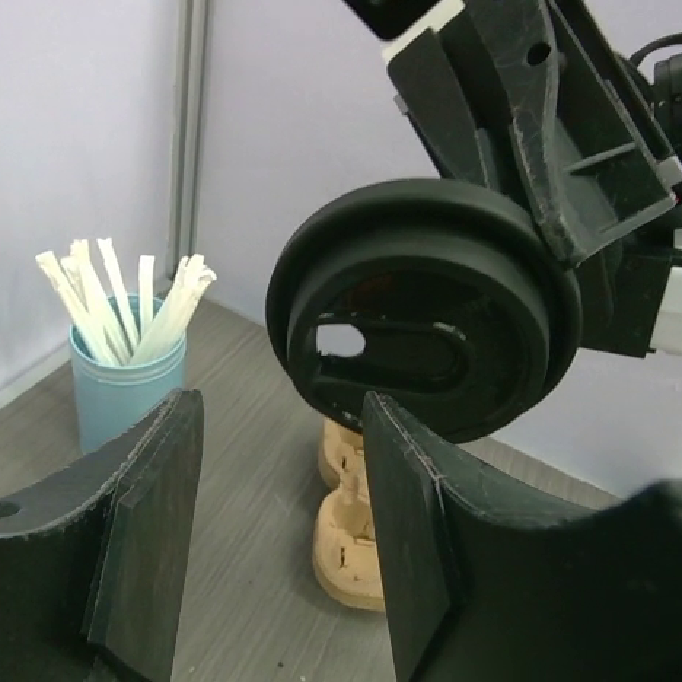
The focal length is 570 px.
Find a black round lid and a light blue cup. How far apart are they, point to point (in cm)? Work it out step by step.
Black round lid: at (424, 311), depth ≈ 15.4 cm
Light blue cup: at (126, 398), depth ≈ 51.9 cm
Difference across the image ≈ 19.8 cm
Depth difference = 51.9 − 15.4 = 36.5 cm
Distance = √(difference across the image² + depth difference²) = √(19.8² + 36.5²) = 41.5 cm
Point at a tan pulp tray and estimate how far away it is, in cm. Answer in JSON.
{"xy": [351, 544], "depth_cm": 54.5}
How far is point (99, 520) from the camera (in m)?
0.071
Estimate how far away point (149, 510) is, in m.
0.093
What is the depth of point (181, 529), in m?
0.120
